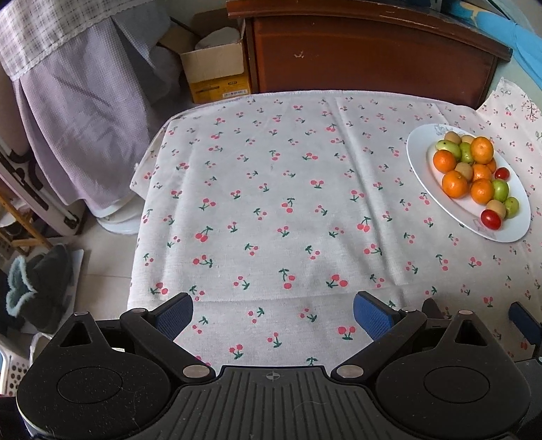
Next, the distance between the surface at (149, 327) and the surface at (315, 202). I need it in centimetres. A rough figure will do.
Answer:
about 21 centimetres
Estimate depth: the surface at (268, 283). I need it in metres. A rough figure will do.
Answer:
about 0.21 metres
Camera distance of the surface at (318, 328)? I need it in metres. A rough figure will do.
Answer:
about 0.19 metres
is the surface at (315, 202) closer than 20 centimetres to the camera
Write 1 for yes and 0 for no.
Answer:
0
